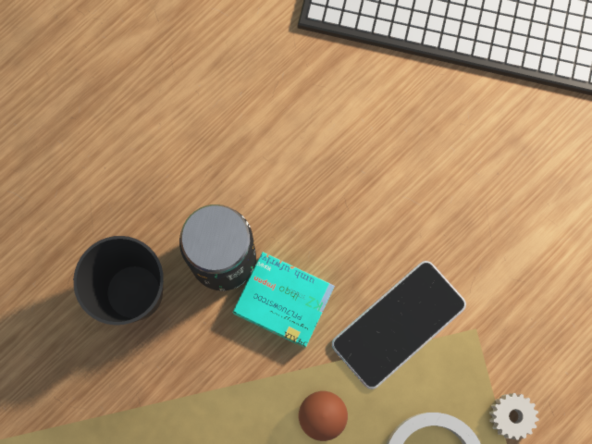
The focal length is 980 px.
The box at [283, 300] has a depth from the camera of one hundred two centimetres.
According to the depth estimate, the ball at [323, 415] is ninety-eight centimetres from the camera.
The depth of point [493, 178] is one hundred eight centimetres.
